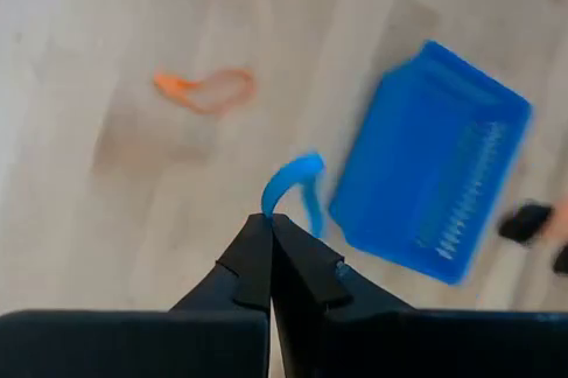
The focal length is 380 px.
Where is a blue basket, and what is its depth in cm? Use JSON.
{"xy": [447, 119], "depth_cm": 33.4}
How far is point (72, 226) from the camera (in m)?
0.263
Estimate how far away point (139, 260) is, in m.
0.278
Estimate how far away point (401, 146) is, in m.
0.325
